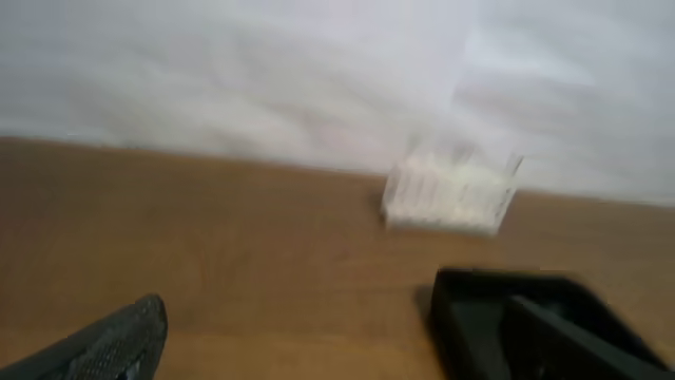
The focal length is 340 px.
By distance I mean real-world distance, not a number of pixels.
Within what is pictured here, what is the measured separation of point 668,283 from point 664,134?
36.2 cm

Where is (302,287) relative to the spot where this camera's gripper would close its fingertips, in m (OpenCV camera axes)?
(-0.031, 0.067, 0.267)

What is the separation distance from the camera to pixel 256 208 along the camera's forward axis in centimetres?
49.0

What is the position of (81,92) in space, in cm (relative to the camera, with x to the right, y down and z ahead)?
(-41.2, -16.3, 55.8)

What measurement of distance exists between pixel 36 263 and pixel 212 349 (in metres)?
0.21

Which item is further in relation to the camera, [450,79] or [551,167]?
[551,167]

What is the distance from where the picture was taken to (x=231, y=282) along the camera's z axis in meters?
0.36

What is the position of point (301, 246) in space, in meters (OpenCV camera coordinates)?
(-0.038, 0.069, 0.428)

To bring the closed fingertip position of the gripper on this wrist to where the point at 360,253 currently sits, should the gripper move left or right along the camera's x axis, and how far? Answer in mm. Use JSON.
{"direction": "right", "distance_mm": 37}

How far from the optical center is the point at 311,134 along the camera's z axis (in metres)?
0.62

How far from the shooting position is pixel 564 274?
470mm

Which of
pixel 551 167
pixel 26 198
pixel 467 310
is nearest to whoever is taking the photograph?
pixel 467 310

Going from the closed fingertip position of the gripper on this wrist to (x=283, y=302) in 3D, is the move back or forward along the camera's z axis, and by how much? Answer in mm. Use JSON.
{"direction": "forward", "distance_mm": 245}

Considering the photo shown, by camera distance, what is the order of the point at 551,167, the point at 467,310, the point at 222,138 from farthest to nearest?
the point at 551,167 > the point at 222,138 > the point at 467,310

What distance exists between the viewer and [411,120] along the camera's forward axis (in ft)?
2.06

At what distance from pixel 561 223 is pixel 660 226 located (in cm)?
25.1

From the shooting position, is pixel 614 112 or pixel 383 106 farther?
pixel 614 112

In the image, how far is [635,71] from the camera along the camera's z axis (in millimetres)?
615

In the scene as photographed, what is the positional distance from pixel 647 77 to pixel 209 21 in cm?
77.8

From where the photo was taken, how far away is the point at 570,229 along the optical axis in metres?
0.60

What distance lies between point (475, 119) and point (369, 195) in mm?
254

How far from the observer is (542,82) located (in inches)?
24.13

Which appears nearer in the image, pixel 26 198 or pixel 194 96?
pixel 26 198

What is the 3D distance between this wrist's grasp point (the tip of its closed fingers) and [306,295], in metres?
0.27

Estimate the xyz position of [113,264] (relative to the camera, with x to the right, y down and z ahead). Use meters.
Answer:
(-0.225, 0.076, 0.350)

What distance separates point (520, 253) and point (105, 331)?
0.54 meters

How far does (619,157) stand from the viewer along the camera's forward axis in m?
0.70
